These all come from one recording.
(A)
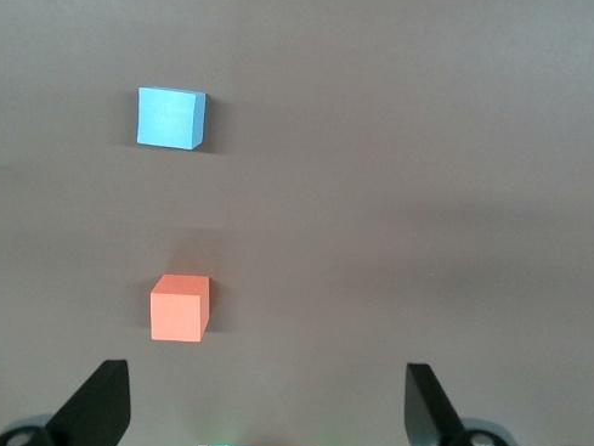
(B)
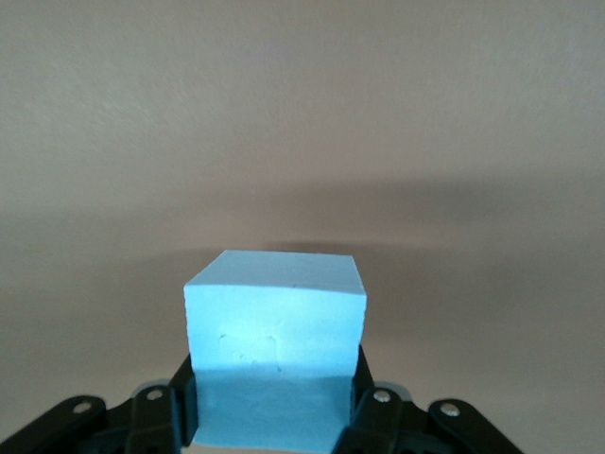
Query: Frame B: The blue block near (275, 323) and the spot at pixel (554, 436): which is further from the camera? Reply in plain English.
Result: The spot at pixel (554, 436), it's more distant.
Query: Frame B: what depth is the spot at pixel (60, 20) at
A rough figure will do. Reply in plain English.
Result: Its depth is about 20 cm.
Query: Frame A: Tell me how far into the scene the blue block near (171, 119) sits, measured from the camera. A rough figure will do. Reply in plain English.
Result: 51 cm.
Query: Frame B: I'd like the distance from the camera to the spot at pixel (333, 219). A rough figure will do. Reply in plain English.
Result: 23 cm or so.
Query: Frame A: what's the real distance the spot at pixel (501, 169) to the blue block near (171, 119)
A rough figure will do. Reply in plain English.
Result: 40 cm
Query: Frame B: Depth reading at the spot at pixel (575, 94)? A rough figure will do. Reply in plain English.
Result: About 21 cm from the camera.
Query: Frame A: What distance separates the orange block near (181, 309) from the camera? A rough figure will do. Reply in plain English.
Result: 58 cm, roughly.
